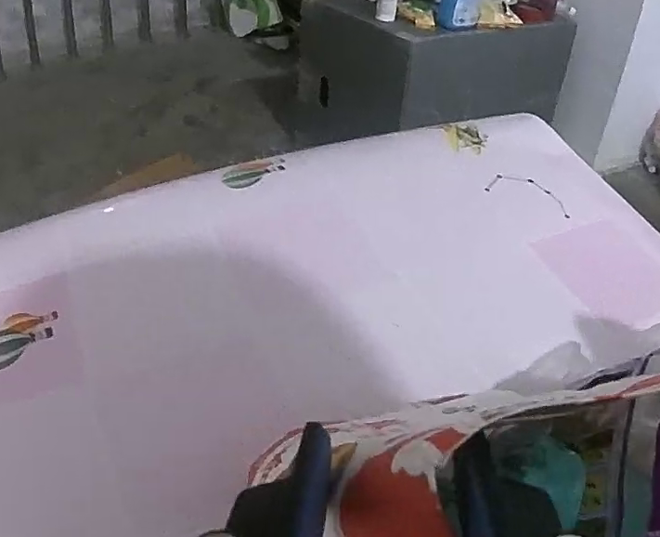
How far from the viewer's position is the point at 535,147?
47.1 cm

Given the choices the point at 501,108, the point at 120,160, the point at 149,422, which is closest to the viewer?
the point at 149,422

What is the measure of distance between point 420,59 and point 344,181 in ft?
2.037

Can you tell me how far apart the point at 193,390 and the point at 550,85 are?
3.963ft

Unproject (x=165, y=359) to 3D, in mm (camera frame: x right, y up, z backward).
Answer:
(-87, -46, -287)

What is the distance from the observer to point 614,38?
45.70 inches

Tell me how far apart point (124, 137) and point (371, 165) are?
1.175 meters

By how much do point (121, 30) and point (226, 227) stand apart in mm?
1944

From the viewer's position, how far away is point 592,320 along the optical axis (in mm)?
322

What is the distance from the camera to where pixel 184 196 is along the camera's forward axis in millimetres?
391

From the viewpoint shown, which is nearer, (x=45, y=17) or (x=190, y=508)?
(x=190, y=508)

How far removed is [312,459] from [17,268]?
312 mm

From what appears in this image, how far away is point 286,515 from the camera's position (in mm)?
83

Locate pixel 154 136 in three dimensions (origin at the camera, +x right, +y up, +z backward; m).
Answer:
(-0.464, 0.349, -1.426)

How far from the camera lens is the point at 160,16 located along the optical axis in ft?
6.489

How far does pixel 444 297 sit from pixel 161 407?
171 millimetres

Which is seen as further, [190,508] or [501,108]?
[501,108]

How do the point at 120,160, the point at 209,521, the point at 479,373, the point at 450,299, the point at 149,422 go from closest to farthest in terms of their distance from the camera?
the point at 209,521
the point at 149,422
the point at 479,373
the point at 450,299
the point at 120,160

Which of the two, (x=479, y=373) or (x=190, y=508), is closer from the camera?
(x=190, y=508)

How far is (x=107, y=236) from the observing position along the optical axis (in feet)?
1.171

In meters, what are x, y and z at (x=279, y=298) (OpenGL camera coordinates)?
(-0.029, -0.017, -0.323)

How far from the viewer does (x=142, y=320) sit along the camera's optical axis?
0.305 metres

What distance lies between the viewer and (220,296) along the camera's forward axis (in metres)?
0.322
